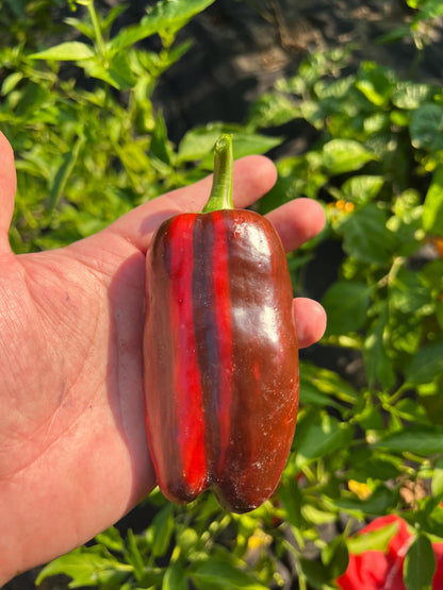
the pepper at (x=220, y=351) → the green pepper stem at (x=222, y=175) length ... 84 millimeters
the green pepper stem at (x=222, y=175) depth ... 390 millimeters
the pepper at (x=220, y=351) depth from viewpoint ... 360 millimeters
